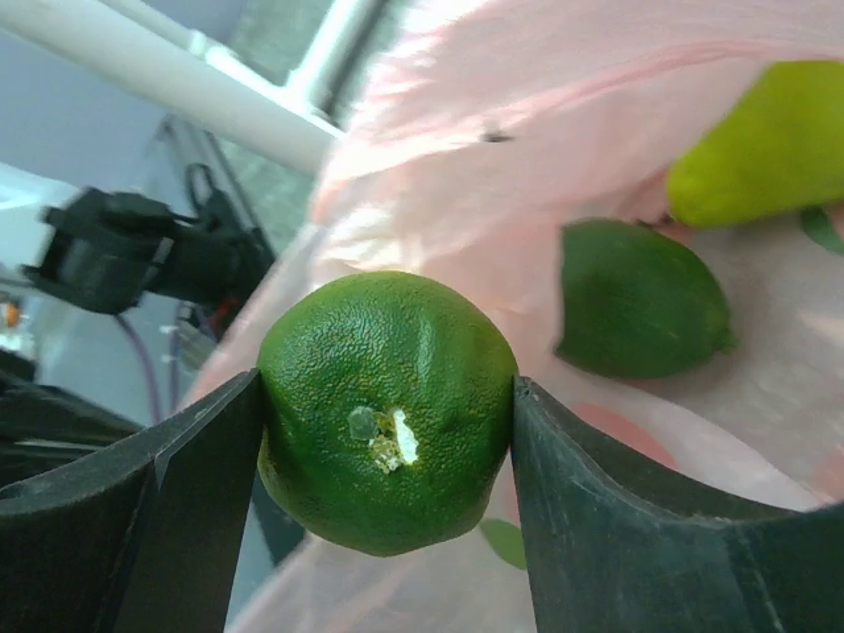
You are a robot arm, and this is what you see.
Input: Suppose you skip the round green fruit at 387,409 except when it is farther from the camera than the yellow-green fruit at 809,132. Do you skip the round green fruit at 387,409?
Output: yes
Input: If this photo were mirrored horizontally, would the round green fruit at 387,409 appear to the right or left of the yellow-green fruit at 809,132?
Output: right
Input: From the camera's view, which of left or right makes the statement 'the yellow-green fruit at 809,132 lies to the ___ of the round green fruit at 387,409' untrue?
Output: left
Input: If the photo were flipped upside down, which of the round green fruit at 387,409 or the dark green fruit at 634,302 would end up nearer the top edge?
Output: the round green fruit
